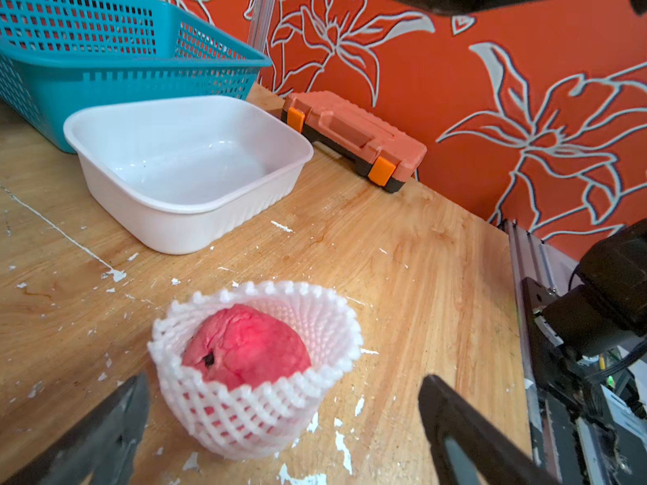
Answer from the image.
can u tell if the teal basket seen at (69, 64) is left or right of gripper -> left
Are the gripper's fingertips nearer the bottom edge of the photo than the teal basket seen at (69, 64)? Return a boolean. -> true
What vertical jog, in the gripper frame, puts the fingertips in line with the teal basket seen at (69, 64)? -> up 4in
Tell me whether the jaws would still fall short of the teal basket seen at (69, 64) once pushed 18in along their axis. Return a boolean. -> false
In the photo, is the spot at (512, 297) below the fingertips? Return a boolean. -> false
